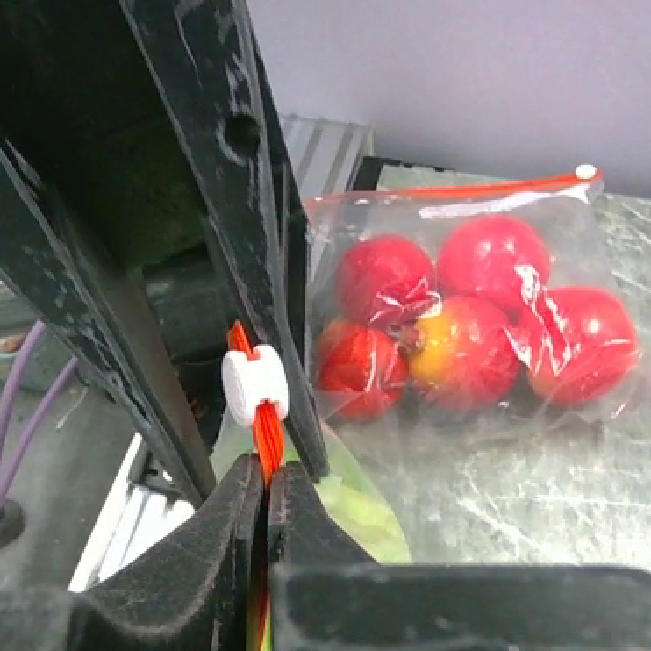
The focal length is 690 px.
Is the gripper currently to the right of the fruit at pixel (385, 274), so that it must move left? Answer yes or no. No
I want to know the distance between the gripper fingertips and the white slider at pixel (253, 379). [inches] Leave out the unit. 0.8
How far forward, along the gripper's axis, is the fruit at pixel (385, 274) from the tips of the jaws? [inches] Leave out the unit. 11.0
